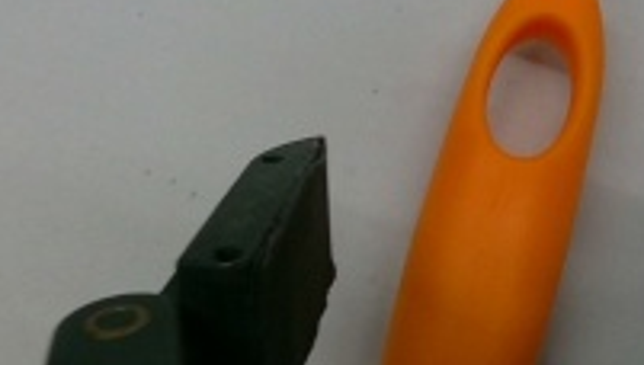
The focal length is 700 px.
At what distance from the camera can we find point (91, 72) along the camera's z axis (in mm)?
143

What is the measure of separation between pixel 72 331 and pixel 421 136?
0.247 ft

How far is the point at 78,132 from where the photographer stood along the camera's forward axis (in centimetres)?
14.1

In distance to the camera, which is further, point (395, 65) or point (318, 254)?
point (395, 65)

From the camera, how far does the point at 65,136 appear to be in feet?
0.465

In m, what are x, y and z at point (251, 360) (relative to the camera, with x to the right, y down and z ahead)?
(-0.006, 0.017, 0.072)

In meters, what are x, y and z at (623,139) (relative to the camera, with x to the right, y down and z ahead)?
(0.055, -0.008, 0.121)

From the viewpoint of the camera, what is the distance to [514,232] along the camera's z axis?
0.107 m

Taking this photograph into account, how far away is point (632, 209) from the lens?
11.8 centimetres

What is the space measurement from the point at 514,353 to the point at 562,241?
0.064 feet

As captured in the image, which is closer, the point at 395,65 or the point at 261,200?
the point at 261,200

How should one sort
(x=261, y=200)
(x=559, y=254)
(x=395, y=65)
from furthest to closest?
1. (x=395, y=65)
2. (x=559, y=254)
3. (x=261, y=200)

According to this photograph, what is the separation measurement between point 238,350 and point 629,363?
75mm

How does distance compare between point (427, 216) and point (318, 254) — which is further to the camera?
point (427, 216)

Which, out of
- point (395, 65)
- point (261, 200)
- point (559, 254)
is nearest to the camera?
point (261, 200)

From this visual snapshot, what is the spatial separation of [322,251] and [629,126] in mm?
66

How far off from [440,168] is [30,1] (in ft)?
0.298

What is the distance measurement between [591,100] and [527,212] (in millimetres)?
23

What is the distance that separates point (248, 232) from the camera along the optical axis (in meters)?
0.075

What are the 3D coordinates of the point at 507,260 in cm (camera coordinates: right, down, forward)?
(2.9, 1.2, 10.7)

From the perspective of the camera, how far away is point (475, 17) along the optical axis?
131 mm

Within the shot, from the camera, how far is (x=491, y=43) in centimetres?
11.9

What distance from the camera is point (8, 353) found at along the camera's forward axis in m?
0.135
